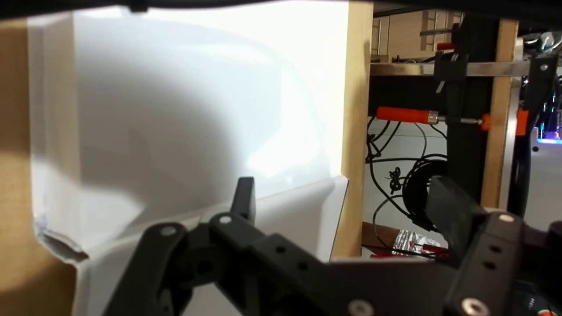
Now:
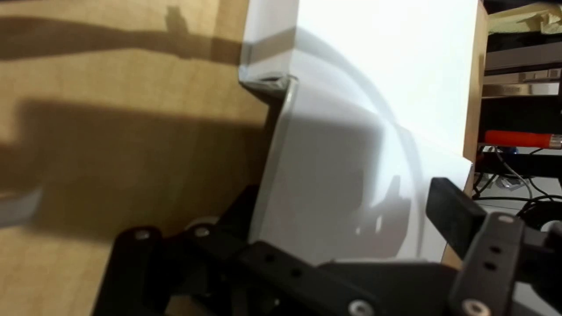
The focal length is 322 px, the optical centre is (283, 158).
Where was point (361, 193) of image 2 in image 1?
hidden
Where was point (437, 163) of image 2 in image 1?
[310, 197]
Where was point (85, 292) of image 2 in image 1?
out of view
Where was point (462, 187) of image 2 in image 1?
[341, 200]
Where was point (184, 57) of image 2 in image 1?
out of view
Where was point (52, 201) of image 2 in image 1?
out of view
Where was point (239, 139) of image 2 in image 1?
[62, 288]
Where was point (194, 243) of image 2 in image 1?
on the gripper
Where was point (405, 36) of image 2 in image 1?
[259, 93]
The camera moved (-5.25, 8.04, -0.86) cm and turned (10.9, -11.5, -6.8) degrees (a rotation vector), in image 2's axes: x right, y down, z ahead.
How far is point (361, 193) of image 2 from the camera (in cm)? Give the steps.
Same point in image 1: hidden, so can't triangulate
Depth: about 18.3 cm
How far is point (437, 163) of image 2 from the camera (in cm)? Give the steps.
Same point in image 1: (310, 197)
Lens distortion: small
Without the rotation = (310, 197) rotated by (-10.9, 11.5, 6.8) degrees = (371, 272)
Disparity in y = 272 - 163 = 109 px
Pixels from centre = 272 - 158 = 114 px
Depth = (focal length * move down - pixels from centre * move ahead) / disparity = (322 * 8.04 - 114 * (-0.86)) / 109 = (2588.88 - (-98.04)) / 109 = 2686.92 / 109 = 24.7 cm
